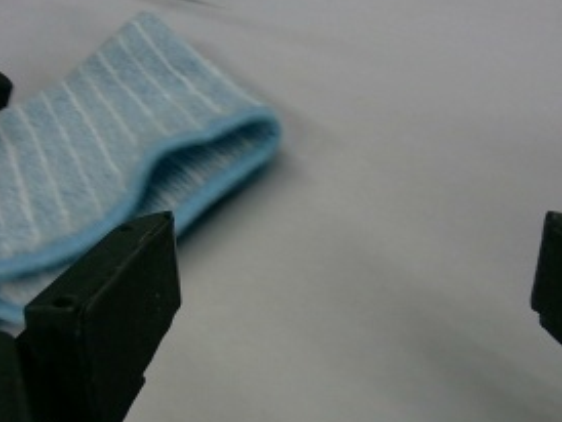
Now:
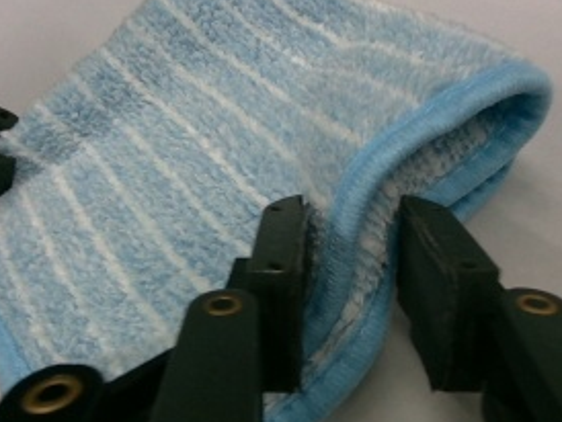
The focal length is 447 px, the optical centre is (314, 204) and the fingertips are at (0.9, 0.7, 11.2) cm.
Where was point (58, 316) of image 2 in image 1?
out of view
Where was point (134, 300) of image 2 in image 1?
[30, 225]
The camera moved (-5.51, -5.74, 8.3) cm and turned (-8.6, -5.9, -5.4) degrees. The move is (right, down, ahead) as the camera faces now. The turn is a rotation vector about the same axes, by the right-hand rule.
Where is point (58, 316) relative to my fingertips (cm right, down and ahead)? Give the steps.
In image 1: out of view, so can't triangulate
Estimated depth ≈ 10.6 cm
Right of the camera = (x − centre x) × depth / focal length = (58 − 314) × 10.6 / 447 = -6.1 cm
Down from the camera = (y − centre y) × depth / focal length = (316 − 204) × 10.6 / 447 = 2.7 cm
Offset = (right, down, depth) − fingertips = (-6.1, 2.7, 10.6) − (0.9, 0.7, 11.2) = (-7.0, 2.0, -0.6) cm
Between the fingers? no
